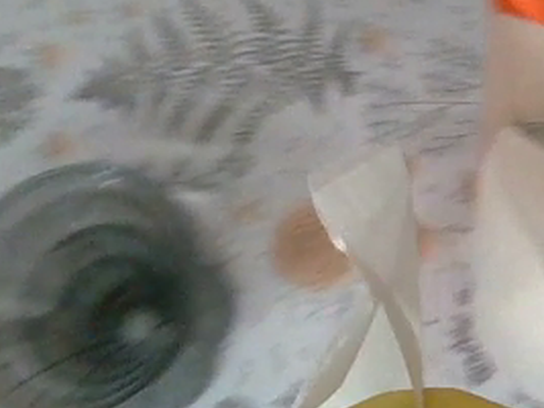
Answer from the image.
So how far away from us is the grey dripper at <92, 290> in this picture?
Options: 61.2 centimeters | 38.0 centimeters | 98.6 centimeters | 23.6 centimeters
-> 38.0 centimeters
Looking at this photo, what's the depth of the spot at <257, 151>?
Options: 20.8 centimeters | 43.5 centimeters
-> 43.5 centimeters
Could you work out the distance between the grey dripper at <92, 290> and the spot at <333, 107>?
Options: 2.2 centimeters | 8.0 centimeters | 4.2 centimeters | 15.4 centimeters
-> 15.4 centimeters
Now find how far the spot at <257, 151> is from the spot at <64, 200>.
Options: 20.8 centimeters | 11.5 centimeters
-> 11.5 centimeters
